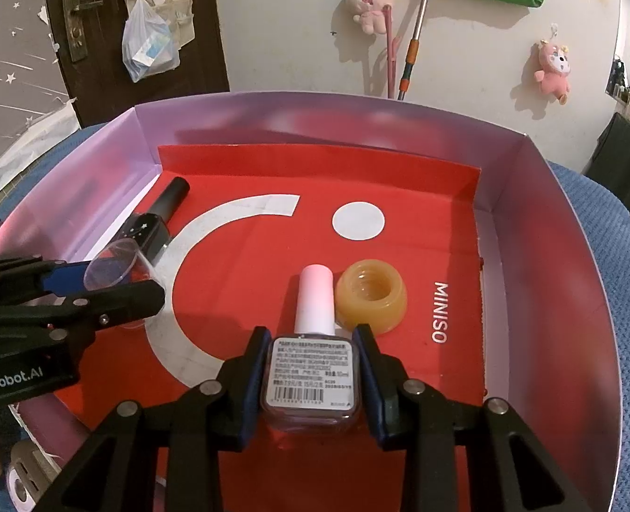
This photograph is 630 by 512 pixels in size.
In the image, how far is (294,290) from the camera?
14.9 cm

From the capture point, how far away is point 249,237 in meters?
0.17

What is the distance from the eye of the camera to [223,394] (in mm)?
74

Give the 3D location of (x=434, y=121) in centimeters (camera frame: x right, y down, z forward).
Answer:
(7.3, -8.2, 15.1)

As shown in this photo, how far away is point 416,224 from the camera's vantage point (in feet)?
0.56

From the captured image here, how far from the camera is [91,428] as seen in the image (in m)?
0.09

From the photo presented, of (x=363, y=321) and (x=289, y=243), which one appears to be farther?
(x=289, y=243)

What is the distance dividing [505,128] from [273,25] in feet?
4.09

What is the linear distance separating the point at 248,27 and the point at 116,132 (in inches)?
47.04

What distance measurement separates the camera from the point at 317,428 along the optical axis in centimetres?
9.2

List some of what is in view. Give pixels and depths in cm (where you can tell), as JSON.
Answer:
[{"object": "nail polish bottle", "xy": [312, 376], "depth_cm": 9.2}, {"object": "blue textured cushion", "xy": [628, 287]}]

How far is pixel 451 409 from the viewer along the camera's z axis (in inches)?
2.56

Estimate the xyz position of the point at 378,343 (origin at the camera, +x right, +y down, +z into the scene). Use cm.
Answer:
(2.9, 4.0, 12.6)

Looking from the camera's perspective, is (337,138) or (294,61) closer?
(337,138)

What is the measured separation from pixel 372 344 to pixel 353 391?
0.78 inches

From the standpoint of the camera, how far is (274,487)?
0.282 feet

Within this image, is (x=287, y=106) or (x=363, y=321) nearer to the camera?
(x=363, y=321)

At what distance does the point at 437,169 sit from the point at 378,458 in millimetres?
167
